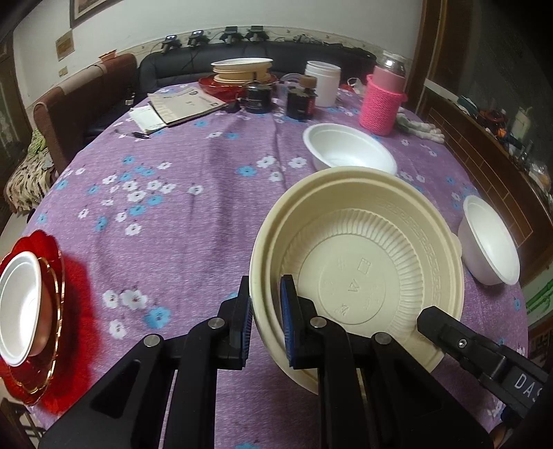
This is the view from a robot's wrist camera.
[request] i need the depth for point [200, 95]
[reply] Approximately 44.2 centimeters.
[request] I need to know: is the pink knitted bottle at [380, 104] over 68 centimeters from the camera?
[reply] No.
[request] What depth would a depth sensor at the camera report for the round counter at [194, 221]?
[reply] I'd say 22.2 centimeters.
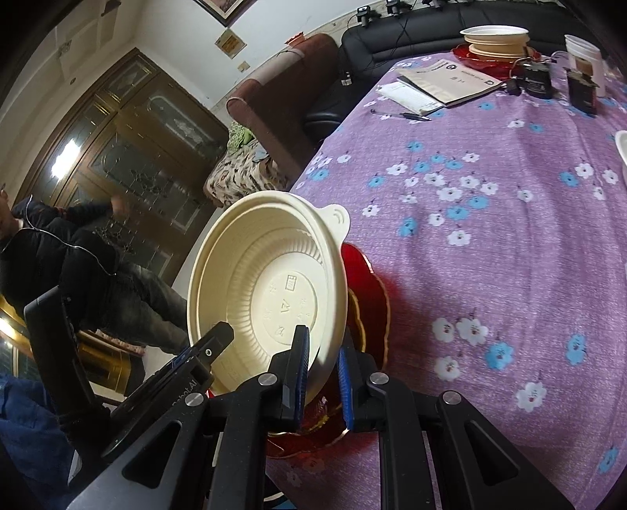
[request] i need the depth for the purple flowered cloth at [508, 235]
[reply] Approximately 16.4 centimeters.
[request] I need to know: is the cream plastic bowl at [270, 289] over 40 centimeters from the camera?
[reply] No.
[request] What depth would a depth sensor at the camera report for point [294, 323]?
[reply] I'd say 17.1 centimeters.
